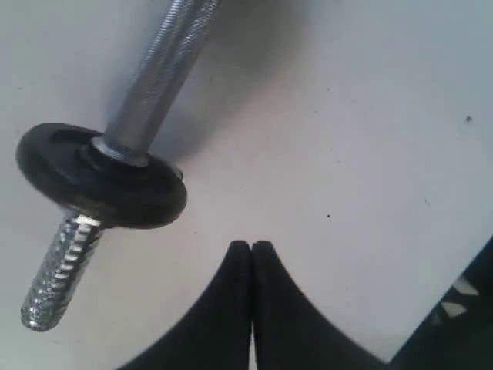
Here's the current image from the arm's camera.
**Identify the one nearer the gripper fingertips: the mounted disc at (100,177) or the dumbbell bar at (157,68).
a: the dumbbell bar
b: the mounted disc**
b

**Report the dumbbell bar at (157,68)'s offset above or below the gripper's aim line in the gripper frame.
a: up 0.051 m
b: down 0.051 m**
a

